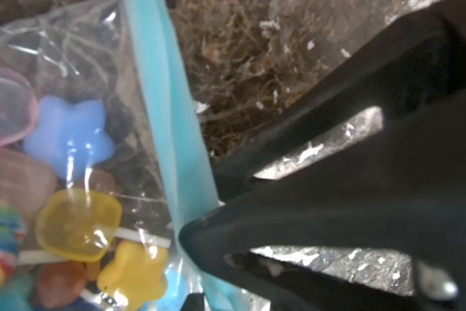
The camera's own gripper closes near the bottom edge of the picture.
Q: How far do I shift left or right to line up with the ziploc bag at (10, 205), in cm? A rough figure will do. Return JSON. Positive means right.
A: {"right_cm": -6}
